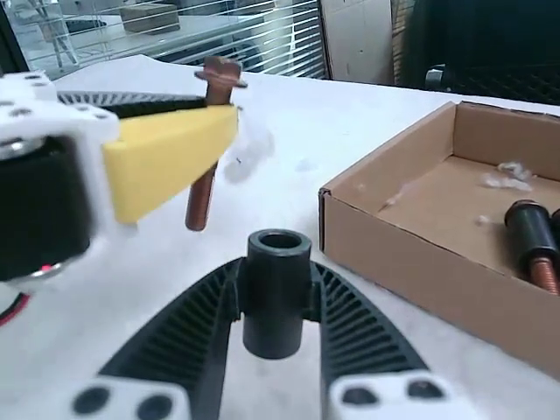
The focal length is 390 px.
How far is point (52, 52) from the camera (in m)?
0.714
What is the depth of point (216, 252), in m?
0.233
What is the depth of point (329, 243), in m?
0.209
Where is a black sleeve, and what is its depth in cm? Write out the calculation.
Pixel: (277, 263)
Edges: (275, 228), (275, 359)
Size in the image = 359 - 228 = 131 px
Actual size ≈ 4.1 cm
Depth = focal length × actual size / size in the image = 390 × 4.1 / 131 = 12.2 cm
